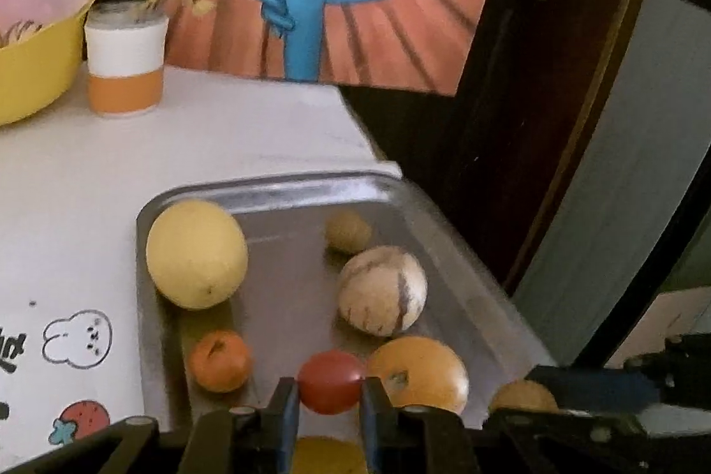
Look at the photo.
### Give your best guess for how wide the big yellow fruit @ (195, 243) is.
Options: 2.4 centimeters | 5.2 centimeters
5.2 centimeters

### Camera-to-yellow bowl @ (21, 78) range?
Options: 69.9 centimeters | 33.2 centimeters
33.2 centimeters

